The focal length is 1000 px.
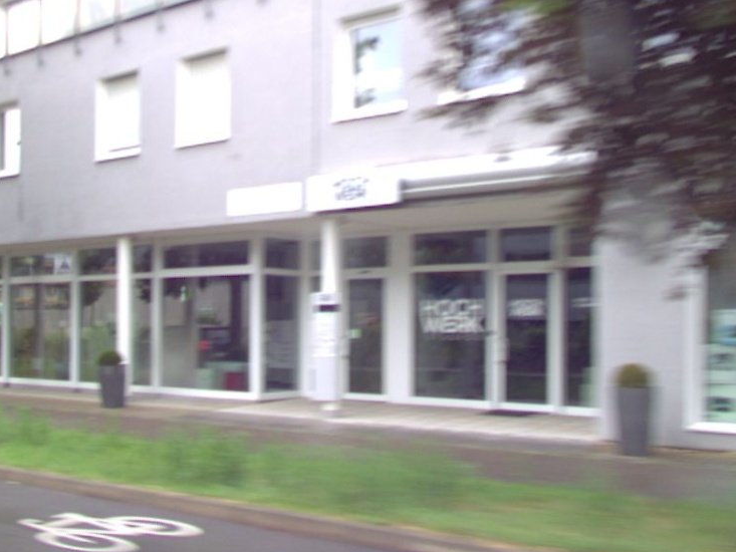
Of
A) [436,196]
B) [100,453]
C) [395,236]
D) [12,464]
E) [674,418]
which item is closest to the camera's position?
[12,464]

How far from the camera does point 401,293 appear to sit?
57.0ft

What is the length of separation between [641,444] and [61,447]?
6.61 m

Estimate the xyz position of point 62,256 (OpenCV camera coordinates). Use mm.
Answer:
(-6535, -421, 20924)

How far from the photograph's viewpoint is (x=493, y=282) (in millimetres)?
16216

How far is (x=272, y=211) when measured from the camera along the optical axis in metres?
16.0

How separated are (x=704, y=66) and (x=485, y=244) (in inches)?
504

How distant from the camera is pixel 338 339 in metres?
15.2

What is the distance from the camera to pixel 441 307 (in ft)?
55.3

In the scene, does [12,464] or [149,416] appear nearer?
[12,464]

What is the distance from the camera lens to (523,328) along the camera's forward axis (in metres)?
16.0

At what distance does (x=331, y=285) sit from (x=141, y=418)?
14.7ft

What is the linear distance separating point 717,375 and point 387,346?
9195mm

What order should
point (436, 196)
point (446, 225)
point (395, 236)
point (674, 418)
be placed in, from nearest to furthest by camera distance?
point (674, 418), point (436, 196), point (446, 225), point (395, 236)

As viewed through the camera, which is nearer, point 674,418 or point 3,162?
point 674,418

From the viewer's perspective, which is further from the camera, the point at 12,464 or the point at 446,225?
the point at 446,225

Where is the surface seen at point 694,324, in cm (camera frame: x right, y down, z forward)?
(379, 57, 1213)

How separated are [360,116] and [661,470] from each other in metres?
6.99

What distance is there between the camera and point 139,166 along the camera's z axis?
58.8ft

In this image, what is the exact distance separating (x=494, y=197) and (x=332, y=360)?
139 inches

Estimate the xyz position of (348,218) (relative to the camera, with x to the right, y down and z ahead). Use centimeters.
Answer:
(-31, -85, 1512)

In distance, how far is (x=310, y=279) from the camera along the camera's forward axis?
18.5 metres

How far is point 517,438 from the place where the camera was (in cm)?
1364
